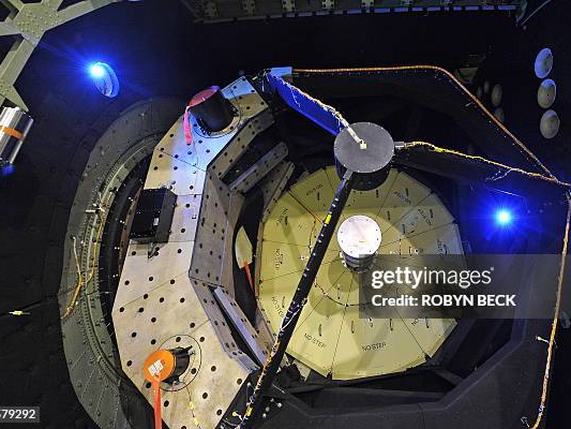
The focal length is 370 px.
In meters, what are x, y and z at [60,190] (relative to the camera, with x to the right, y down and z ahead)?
(-1.41, -0.15, 2.36)

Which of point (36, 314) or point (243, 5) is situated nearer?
point (36, 314)

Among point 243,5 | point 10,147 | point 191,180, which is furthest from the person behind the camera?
point 243,5

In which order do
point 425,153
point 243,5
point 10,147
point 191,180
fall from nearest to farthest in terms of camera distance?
point 10,147, point 425,153, point 191,180, point 243,5

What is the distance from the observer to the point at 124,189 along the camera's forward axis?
3.05m

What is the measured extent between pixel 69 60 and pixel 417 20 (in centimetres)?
301

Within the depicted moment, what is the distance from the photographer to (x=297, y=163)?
4.28m

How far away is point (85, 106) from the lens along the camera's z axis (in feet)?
8.38

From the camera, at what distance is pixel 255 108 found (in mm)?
3279

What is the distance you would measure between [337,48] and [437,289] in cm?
272

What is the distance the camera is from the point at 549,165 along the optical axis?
268cm

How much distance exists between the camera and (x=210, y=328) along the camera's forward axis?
7.91 feet

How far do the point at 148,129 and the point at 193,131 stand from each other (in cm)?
47

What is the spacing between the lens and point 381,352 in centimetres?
359

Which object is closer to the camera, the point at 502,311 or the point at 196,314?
the point at 196,314

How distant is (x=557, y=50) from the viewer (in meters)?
2.68

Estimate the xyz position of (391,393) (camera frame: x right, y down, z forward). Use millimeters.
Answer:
(823, 1379, 2797)

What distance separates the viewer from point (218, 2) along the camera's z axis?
3.47m

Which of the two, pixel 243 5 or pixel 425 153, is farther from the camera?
pixel 243 5

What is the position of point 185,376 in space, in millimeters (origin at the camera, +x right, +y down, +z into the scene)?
(-618, 1012, 2308)

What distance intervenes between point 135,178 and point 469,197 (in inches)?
130

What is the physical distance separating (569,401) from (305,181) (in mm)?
3002

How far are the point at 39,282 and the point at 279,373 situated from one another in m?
1.97
